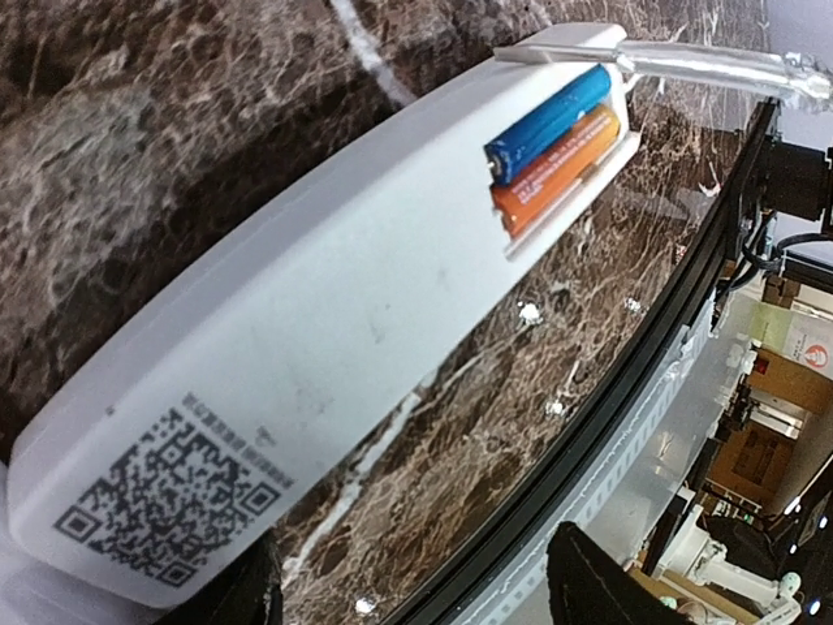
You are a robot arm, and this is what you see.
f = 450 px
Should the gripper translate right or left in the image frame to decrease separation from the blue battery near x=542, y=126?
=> right
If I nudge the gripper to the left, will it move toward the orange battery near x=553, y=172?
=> no
